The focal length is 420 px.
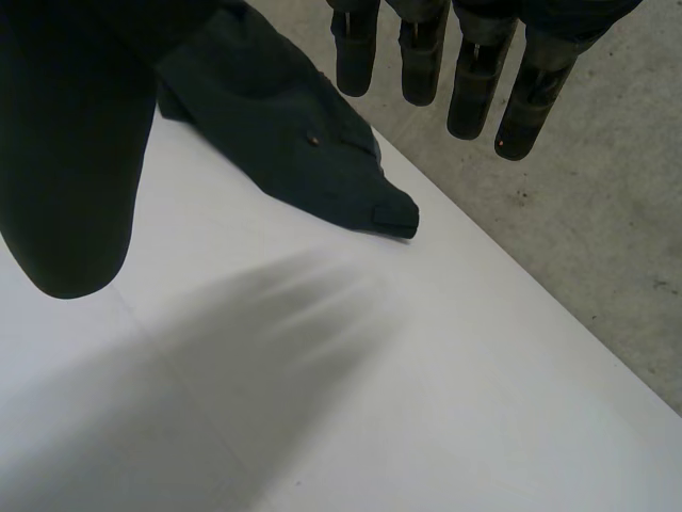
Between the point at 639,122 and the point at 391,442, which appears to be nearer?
the point at 391,442

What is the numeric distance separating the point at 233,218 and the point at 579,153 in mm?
483

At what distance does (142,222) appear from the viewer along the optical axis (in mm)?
253

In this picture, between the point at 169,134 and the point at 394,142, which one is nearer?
the point at 169,134

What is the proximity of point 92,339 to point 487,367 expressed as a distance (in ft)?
0.965

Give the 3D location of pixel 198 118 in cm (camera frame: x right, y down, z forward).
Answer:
(-11.6, -11.2, 35.1)

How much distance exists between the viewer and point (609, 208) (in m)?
0.550

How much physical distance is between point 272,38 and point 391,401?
1.011 feet

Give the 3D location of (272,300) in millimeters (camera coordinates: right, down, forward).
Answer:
(-41, 30, 264)

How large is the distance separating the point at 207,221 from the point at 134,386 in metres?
0.131

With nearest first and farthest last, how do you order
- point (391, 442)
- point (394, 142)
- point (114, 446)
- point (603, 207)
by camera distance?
1. point (114, 446)
2. point (391, 442)
3. point (603, 207)
4. point (394, 142)

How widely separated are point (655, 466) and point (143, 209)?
0.516m

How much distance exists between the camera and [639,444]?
42.4cm

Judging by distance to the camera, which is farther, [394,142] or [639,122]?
[394,142]

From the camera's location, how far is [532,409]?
0.349 metres

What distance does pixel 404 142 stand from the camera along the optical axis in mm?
681

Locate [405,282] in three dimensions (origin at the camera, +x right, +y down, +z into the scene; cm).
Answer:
(6.0, 2.6, 37.3)

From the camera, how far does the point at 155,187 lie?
28.0 cm

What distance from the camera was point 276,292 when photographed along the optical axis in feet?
0.889

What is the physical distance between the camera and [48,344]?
174 millimetres

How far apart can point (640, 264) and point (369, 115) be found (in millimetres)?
450

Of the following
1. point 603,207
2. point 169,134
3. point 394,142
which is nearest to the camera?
point 169,134

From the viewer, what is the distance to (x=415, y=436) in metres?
0.248
